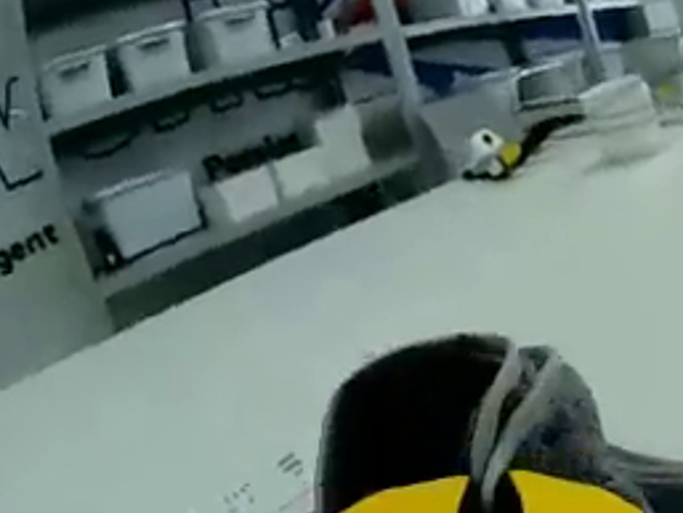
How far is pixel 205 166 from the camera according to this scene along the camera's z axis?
2.606 metres

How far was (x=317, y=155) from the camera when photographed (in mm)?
2373

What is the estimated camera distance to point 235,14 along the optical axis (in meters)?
2.063

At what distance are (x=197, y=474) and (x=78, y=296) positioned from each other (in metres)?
2.222

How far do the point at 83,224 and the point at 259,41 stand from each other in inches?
40.41

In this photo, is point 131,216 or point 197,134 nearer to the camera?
point 131,216

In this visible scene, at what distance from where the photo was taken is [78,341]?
2.314m

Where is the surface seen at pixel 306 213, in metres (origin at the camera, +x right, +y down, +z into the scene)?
(-0.176, -0.210, 2.834)

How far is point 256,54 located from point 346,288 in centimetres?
172.4

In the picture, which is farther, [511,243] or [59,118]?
[59,118]

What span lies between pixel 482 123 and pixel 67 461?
2.228 m

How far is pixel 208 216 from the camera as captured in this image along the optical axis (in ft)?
7.417

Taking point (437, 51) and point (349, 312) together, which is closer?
point (349, 312)

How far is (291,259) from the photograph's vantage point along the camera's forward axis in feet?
3.095

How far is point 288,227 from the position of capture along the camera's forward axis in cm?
278.3

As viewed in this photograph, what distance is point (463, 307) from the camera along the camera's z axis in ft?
1.611

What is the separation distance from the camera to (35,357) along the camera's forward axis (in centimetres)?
220.4

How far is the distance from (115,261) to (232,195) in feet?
1.747

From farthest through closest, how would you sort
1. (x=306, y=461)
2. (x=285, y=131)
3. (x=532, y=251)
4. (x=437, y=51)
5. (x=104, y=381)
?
(x=437, y=51), (x=285, y=131), (x=104, y=381), (x=532, y=251), (x=306, y=461)

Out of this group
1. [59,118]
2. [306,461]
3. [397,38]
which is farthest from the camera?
[397,38]

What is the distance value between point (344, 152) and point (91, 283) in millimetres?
1235

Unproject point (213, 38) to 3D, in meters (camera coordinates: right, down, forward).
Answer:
(-0.523, -0.812, 2.027)

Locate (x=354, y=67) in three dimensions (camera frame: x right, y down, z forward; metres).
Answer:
(0.044, -1.012, 2.948)
